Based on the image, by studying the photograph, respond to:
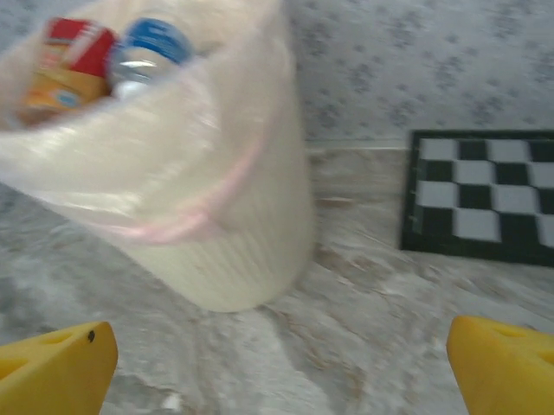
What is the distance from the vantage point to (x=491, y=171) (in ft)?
1.34

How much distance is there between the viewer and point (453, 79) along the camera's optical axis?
1.521 feet

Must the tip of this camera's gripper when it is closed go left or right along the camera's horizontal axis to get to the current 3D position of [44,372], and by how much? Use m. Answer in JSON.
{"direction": "left", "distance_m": 0.048}

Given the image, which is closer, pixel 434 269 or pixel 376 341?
pixel 376 341

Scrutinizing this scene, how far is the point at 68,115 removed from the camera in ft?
0.81

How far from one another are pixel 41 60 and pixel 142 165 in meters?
0.14

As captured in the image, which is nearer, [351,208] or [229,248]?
[229,248]

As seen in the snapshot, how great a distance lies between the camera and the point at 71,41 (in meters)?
0.26

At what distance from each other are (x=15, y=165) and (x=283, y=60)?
18.0cm

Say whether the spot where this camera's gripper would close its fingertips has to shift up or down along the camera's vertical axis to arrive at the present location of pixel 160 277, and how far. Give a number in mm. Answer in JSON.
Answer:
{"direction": "down", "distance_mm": 38}

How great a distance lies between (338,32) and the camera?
1.492 ft

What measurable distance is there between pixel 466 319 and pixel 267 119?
185mm

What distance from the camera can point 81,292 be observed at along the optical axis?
495mm

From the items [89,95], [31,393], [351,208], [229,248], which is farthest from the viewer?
[351,208]

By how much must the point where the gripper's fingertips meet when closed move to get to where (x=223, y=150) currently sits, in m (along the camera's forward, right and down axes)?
(0.126, -0.036, -0.073)

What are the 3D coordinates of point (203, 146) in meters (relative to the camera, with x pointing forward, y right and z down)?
(0.208, -0.046, -0.038)

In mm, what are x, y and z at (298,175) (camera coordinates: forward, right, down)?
(330, 19, -31)

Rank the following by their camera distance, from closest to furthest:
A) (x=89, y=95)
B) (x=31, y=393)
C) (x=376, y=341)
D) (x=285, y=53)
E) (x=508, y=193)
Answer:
(x=31, y=393)
(x=285, y=53)
(x=89, y=95)
(x=376, y=341)
(x=508, y=193)

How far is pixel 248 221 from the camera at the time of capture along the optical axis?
288 mm

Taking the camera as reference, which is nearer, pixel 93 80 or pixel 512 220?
pixel 93 80

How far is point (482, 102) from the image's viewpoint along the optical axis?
47.7cm

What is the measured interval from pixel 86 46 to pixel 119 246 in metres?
0.16

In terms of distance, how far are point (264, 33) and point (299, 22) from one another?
28.9cm

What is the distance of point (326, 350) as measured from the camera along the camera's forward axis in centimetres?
36.2

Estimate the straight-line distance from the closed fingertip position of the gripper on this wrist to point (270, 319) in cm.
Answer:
32.2

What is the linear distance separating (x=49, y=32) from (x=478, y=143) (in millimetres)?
480

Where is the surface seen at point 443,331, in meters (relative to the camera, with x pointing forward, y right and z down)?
(0.346, 0.171, 0.128)
